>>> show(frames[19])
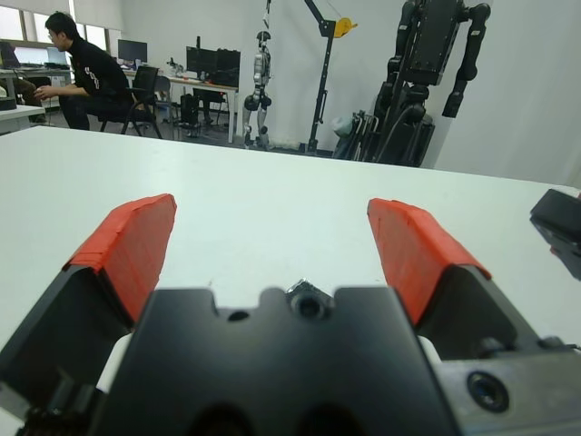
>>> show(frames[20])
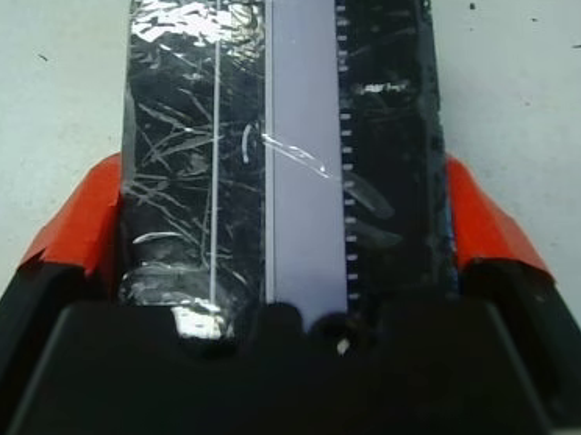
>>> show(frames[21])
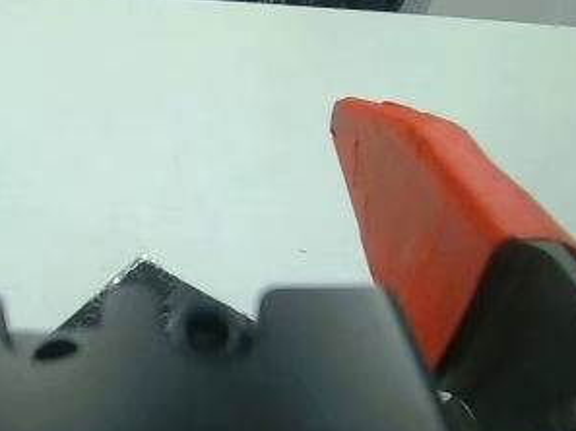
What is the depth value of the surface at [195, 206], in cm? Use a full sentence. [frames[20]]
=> Along the camera's viewing axis, the surface at [195, 206] is 10cm out.
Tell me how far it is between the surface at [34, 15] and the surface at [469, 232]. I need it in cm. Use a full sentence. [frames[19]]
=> The distance separating the surface at [34, 15] and the surface at [469, 232] is roughly 483cm.
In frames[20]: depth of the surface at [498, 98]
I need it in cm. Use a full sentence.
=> The distance between the lens and the surface at [498, 98] is 13cm.
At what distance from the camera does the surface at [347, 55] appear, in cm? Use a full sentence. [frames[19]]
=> The range from the camera to the surface at [347, 55] is 280cm.
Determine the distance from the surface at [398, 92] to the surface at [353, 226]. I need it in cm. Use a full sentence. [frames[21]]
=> The Euclidean distance from the surface at [398, 92] to the surface at [353, 226] measures 21cm.
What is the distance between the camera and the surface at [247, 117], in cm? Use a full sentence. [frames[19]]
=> Looking through the camera, the surface at [247, 117] is about 272cm away.
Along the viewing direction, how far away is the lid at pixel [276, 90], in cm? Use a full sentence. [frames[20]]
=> The camera sees the lid at pixel [276, 90] at a depth of 10cm.
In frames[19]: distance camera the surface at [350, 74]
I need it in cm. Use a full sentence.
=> The distance from the camera to the surface at [350, 74] is 287cm.
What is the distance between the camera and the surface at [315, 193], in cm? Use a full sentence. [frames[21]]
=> In camera coordinates, the surface at [315, 193] has a depth of 32cm.
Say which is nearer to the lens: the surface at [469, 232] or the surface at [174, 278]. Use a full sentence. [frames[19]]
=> In the depth comparison of the surface at [469, 232] and the surface at [174, 278], the closer one is the surface at [174, 278].
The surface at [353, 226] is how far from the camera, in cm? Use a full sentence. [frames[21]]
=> The camera is separated from the surface at [353, 226] by 30cm.
